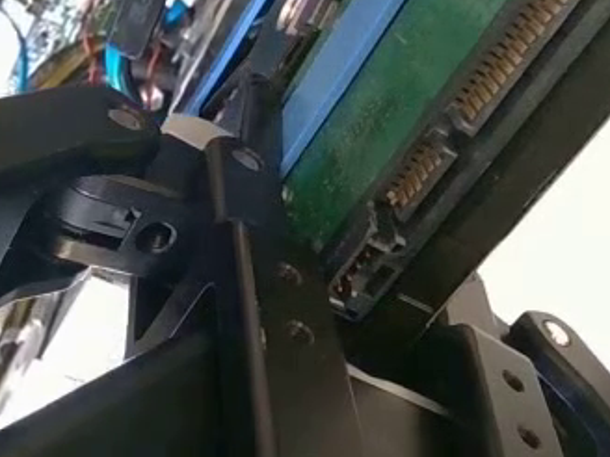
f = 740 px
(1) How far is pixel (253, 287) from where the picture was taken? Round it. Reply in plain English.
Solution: Pixel (253, 287) sits about 9 cm away.
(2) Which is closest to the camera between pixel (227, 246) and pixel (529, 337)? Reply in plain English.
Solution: Pixel (227, 246).
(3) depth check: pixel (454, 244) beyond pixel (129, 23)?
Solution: nope
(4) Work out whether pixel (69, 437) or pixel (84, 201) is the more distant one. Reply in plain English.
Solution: Pixel (84, 201), by depth.
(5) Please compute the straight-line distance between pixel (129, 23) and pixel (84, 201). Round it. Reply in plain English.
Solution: 6 cm
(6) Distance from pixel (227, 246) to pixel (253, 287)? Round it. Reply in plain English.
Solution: approx 1 cm
